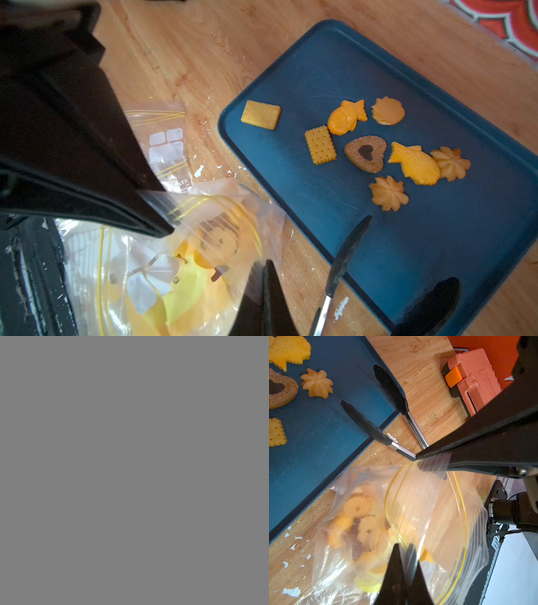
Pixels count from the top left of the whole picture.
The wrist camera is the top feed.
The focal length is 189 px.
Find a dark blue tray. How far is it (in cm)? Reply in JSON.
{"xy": [291, 72], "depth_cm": 31.2}
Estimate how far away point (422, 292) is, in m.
0.221
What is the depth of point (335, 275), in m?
0.202
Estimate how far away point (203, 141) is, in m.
0.307
